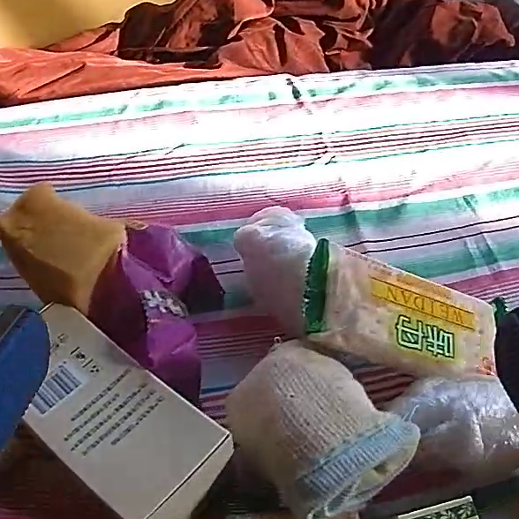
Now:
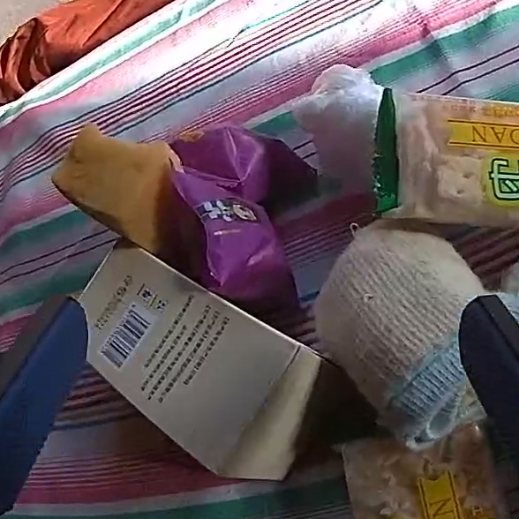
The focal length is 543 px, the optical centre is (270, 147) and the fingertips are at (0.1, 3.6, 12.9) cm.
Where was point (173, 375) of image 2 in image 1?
[100, 434]
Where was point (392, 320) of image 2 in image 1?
[310, 416]
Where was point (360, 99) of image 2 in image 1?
[297, 240]
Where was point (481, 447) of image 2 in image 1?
out of view
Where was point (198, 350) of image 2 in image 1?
[128, 418]
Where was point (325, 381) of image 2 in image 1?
[231, 460]
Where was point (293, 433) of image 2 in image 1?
[197, 501]
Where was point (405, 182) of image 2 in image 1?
[330, 314]
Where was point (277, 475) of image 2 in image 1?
out of view
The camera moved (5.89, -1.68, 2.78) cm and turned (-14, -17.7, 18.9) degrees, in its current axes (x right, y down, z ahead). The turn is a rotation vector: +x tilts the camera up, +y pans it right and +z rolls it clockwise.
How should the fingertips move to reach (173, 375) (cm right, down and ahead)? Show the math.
Same point in image 1: (100, 434)
Lens distortion: large, but it mostly cancels out here
With the camera's turn undone = (100, 434) rotated by (14, 17.7, -18.9) degrees = (347, 286)
Parallax in x = 347 - 173 = 174 px
Pixels from centre = 347 - 270 = 77 px
Depth = (focal length * move right - pixels from centre * move ahead) / parallax = (543 * 5.89 - 77 * 2.78) / 174 = (3198.27 - 214.06) / 174 = 2984.21 / 174 = 17.2 cm
Right of the camera: about -3.3 cm
Down from the camera: about 7.8 cm
Offset = (right, down, depth) - fingertips = (-3.3, 7.8, 17.2) - (0.1, 3.6, 12.9) = (-3.4, 4.2, 4.3) cm
Between the fingers? no
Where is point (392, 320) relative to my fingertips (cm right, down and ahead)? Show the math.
Same point in image 1: (310, 416)
Lens distortion: large, but it mostly cancels out here
With the camera's turn undone = (310, 416) rotated by (14, 17.7, -18.9) degrees = (542, 229)
Parallax in x = 542 - 392 = 150 px
Pixels from centre = 542 - 270 = 272 px
Depth = (focal length * move right - pixels from centre * move ahead) / parallax = (543 * 5.89 - 272 * 2.78) / 150 = (3198.27 - 756.16) / 150 = 2442.11 / 150 = 16.3 cm
Right of the camera: about 3.9 cm
Down from the camera: about 5.5 cm
Offset = (right, down, depth) - fingertips = (3.9, 5.5, 16.3) - (0.1, 3.6, 12.9) = (3.8, 1.9, 3.4) cm
Between the fingers? no
